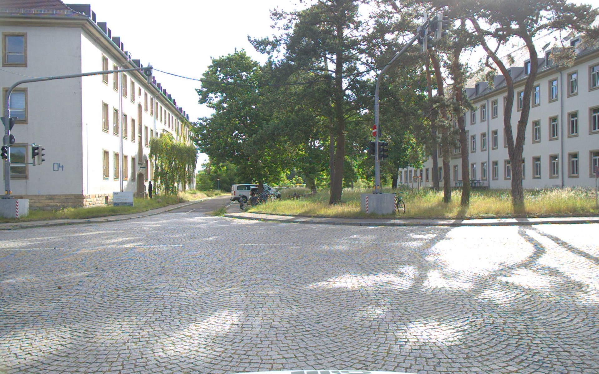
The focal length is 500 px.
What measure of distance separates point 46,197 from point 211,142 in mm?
13602

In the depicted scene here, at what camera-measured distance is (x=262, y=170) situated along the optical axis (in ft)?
140

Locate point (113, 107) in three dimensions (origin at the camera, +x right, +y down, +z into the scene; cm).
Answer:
(-1543, -591, 4071)

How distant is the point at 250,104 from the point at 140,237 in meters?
26.7

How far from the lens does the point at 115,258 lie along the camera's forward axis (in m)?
11.2

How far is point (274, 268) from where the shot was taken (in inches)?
376

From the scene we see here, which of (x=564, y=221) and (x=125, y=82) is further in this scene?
(x=125, y=82)

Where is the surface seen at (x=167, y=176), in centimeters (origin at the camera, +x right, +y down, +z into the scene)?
(-1449, -78, 5308)

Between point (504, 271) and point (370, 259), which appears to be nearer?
point (504, 271)

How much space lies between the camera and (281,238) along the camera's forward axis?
1494 cm

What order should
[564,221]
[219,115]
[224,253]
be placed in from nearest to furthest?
[224,253] → [564,221] → [219,115]

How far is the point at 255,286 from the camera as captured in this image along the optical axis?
307 inches

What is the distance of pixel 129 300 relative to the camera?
23.0 feet

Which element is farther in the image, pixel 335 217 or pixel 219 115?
pixel 219 115

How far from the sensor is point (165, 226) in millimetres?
20505

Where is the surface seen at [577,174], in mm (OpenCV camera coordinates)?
(24391, -822, 45011)

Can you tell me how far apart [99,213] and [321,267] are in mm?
24438

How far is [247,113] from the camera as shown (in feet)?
132

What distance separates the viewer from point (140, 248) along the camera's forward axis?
1295 cm

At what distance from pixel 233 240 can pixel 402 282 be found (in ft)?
24.4

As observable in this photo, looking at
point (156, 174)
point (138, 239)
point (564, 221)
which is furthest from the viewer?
point (156, 174)

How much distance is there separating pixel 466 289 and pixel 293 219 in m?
16.6

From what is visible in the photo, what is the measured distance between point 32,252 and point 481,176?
59.2 m
